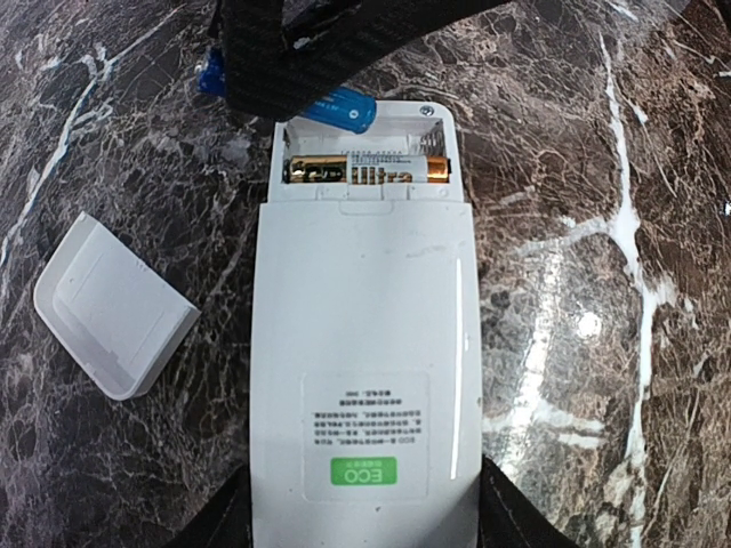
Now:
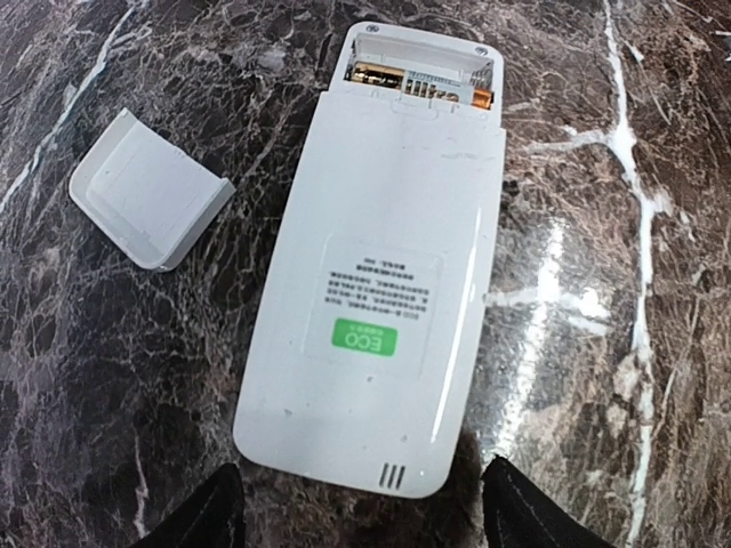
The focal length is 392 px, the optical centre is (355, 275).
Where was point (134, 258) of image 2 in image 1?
[102, 388]
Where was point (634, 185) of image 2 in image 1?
[636, 277]
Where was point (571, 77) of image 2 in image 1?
[570, 153]
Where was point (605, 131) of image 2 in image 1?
[607, 217]
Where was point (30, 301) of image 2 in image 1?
[9, 406]
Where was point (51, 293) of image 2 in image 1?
[29, 401]
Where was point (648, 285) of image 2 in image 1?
[646, 388]
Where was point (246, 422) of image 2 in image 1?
out of view
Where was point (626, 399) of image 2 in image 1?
[616, 505]
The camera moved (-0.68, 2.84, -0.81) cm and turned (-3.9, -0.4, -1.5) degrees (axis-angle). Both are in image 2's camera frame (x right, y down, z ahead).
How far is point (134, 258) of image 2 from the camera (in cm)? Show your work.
Match in image 1: (102, 388)
Lens distortion: too large to triangulate
Depth by eye ≈ 10.2 cm
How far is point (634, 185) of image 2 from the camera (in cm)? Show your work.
Match in image 1: (636, 277)
Lens distortion: too large to triangulate
Depth by eye ≈ 11.4 cm
